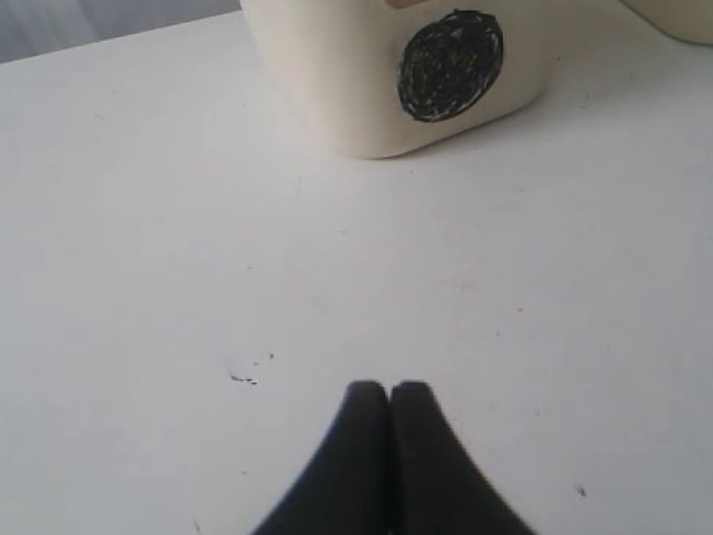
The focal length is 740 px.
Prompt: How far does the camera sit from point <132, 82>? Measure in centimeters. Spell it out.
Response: sixty-three centimetres

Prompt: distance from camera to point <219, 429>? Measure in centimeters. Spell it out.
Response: thirty-three centimetres

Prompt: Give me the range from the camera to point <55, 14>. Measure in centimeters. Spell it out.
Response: seventy-four centimetres

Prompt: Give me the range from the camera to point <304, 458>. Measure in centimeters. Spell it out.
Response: thirty-one centimetres

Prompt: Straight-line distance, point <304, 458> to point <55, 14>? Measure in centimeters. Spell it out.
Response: sixty-one centimetres

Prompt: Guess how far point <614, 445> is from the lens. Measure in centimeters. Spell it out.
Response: twenty-eight centimetres

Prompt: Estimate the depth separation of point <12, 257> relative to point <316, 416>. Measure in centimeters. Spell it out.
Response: fourteen centimetres

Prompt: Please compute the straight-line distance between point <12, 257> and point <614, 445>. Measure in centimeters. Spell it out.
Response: thirty-six centimetres

